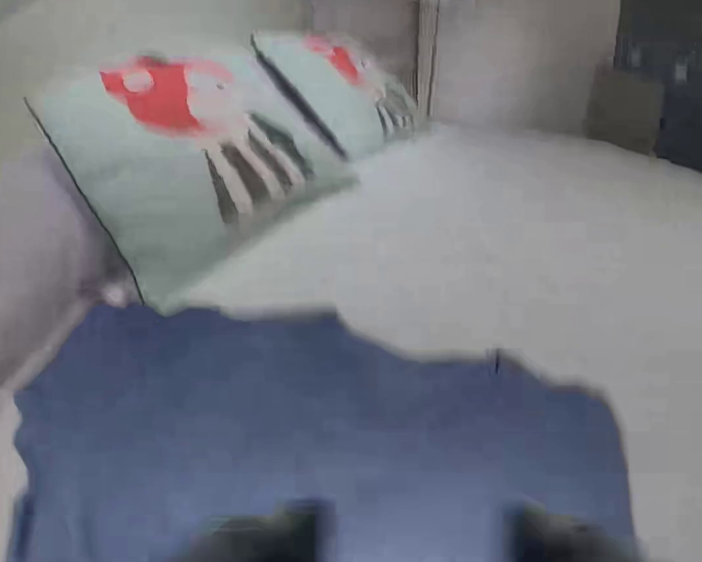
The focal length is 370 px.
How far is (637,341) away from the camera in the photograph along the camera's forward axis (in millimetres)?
270

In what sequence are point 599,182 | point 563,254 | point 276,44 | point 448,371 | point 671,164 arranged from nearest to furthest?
point 448,371 → point 563,254 → point 599,182 → point 276,44 → point 671,164

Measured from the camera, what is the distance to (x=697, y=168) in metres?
1.843

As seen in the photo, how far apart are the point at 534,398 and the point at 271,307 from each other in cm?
25.4

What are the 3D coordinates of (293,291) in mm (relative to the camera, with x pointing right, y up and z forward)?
(-59, -10, 385)

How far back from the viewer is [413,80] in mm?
2393

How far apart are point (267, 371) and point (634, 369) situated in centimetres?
29.4

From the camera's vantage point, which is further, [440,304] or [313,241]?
[313,241]

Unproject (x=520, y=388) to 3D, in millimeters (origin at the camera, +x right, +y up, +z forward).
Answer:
(124, -77, 244)

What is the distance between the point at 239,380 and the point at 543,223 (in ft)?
1.491

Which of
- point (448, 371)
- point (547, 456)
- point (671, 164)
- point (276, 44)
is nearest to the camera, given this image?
point (547, 456)

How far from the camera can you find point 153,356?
0.858ft

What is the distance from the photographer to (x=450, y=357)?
283 mm

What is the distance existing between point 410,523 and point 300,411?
3.65 inches

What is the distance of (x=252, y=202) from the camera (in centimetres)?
46.6

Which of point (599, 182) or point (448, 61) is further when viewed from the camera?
point (448, 61)

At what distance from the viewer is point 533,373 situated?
0.256 metres

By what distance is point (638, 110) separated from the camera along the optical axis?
1333 millimetres

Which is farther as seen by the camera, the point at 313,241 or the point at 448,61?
the point at 448,61

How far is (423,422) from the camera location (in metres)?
0.195

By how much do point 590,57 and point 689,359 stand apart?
8.640 ft

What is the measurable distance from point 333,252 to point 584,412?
1.063 ft

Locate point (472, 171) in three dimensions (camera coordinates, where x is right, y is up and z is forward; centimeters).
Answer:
(23.2, 22.5, 69.7)
